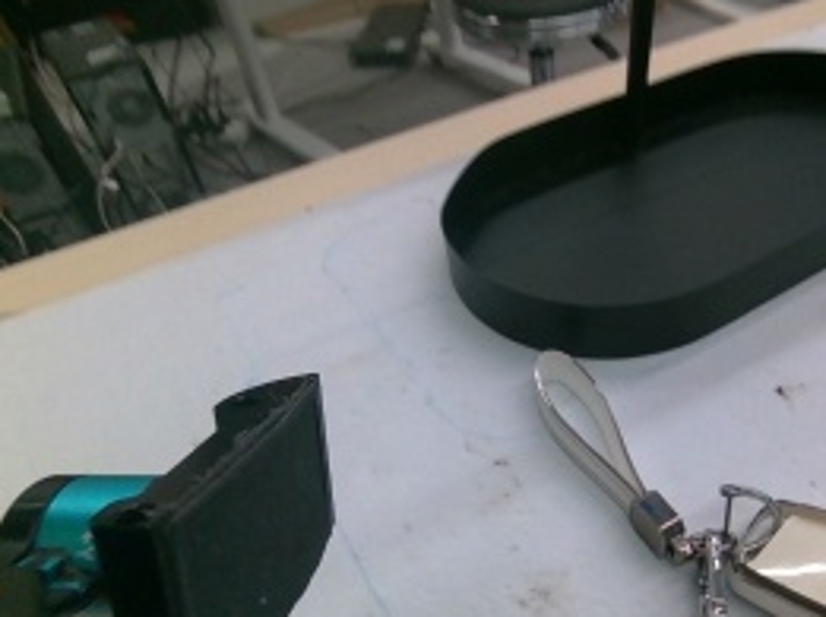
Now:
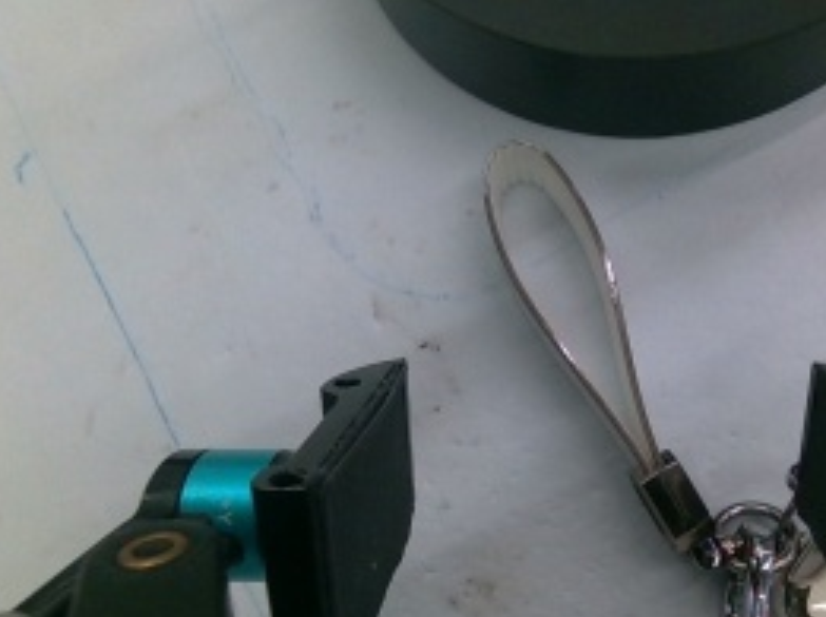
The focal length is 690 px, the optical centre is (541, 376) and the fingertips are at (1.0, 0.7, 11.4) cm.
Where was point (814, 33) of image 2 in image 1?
[712, 295]
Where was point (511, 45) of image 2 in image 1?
[544, 306]
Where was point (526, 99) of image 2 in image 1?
[555, 336]
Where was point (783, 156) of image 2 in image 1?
[698, 365]
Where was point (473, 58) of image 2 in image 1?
[522, 318]
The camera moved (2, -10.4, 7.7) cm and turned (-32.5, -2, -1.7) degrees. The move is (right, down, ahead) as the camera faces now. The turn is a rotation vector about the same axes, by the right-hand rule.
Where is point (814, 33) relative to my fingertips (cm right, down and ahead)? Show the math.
In image 1: (712, 295)
Lens distortion: small
Without the rotation = (712, 295) rotated by (32.5, 2, 1.7) degrees = (801, -183)
Disparity in y = -183 - 33 = -216 px
Pixels from centre = -183 - 376 = -559 px
Depth = (focal length * move down - pixels from centre * move ahead) / disparity = (690 * (-10.4) - (-559) * 7.7) / (-216) = (-7176 - (-4304.3)) / (-216) = -2871.7 / (-216) = 13.3 cm
Right of the camera = (x - centre x) * depth / focal length = (814 - 541) * 13.3 / 690 = 5.3 cm
Down from the camera = (y - centre y) * depth / focal length = (33 - 376) * 13.3 / 690 = -6.6 cm
Offset = (right, down, depth) - fingertips = (5.3, -6.6, 13.3) - (1.0, 0.7, 11.4) = (4.3, -7.3, 1.9) cm
Between the fingers? no
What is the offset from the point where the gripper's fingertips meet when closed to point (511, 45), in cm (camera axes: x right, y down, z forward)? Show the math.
In image 1: (544, 306)
Lens distortion: small
Without the rotation = (544, 306) rotated by (32.5, 2, 1.7) degrees = (583, -168)
Disparity in y = -168 - 45 = -213 px
Pixels from centre = -168 - 376 = -544 px
Depth = (focal length * move down - pixels from centre * move ahead) / disparity = (690 * (-10.4) - (-544) * 7.7) / (-213) = (-7176 - (-4188.8)) / (-213) = -2987.2 / (-213) = 14.0 cm
Right of the camera = (x - centre x) * depth / focal length = (511 - 541) * 14.0 / 690 = -0.6 cm
Down from the camera = (y - centre y) * depth / focal length = (45 - 376) * 14.0 / 690 = -6.7 cm
Offset = (right, down, depth) - fingertips = (-0.6, -6.7, 14.0) - (1.0, 0.7, 11.4) = (-1.6, -7.4, 2.6) cm
Between the fingers? no
